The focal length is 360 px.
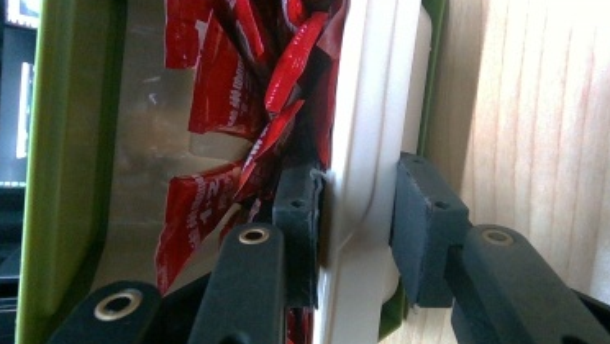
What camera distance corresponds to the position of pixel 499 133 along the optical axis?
116 millimetres

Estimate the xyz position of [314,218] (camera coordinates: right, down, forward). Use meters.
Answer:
(0.002, 0.010, 0.075)

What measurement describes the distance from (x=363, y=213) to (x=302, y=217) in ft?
0.06

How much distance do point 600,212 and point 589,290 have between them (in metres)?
0.02

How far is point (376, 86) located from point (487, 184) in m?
0.06

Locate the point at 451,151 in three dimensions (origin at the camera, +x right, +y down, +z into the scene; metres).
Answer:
(0.056, -0.008, 0.134)

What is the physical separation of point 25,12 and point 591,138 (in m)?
1.42

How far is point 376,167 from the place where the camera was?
8.4 centimetres

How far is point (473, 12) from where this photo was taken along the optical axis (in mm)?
128

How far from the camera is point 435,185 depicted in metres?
0.08

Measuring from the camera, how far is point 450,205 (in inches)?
2.78

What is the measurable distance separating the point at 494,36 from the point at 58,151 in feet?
0.46

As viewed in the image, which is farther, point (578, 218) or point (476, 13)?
point (476, 13)

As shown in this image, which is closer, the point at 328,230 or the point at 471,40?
the point at 328,230

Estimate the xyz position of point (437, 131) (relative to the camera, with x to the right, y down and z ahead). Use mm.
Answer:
(53, -16, 141)

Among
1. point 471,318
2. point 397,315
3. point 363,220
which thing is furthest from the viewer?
point 397,315

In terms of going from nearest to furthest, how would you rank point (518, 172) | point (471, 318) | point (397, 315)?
point (471, 318)
point (518, 172)
point (397, 315)

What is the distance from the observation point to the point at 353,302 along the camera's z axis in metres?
0.09

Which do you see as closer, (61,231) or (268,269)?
(268,269)

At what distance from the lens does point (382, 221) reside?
8.7 cm

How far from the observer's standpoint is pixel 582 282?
90mm

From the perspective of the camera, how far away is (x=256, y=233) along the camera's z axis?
0.241ft
